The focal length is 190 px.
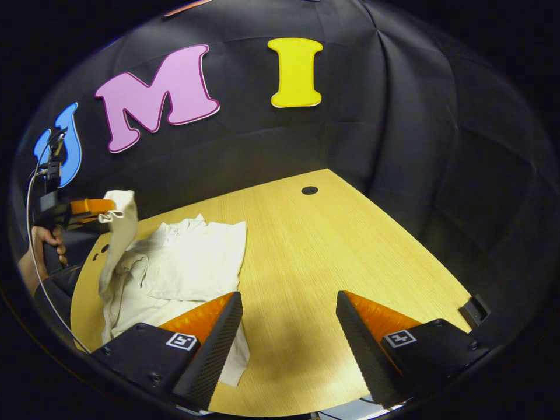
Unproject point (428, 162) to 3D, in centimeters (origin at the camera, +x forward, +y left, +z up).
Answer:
(53.1, -56.9, 21.3)

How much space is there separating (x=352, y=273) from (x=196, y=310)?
0.318 metres

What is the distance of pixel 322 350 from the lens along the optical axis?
21.3 cm

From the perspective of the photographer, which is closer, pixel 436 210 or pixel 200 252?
pixel 200 252

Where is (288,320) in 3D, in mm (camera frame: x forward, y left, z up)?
(275, -14, -220)

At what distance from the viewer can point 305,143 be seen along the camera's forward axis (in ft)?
2.118

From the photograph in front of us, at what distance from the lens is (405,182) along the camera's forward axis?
652mm

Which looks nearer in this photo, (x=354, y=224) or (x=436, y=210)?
(x=354, y=224)

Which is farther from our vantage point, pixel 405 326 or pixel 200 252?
pixel 200 252

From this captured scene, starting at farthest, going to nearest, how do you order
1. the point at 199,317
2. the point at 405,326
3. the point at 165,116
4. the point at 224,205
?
the point at 224,205, the point at 165,116, the point at 199,317, the point at 405,326

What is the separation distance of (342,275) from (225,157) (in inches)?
20.87

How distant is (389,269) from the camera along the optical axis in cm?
32.3

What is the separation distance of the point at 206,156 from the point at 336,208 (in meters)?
0.458

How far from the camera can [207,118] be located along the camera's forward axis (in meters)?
0.471

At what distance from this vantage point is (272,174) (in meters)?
0.700

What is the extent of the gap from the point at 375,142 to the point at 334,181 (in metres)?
0.285

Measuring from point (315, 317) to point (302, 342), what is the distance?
59 millimetres

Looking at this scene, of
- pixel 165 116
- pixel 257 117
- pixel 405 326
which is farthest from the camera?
pixel 257 117

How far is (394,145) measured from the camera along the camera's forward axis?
616mm

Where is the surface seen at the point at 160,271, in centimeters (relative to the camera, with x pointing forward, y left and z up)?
(40.8, 32.5, -18.6)

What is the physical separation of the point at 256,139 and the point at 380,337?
2.068 ft

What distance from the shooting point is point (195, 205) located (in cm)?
67.8

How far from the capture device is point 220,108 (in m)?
0.461
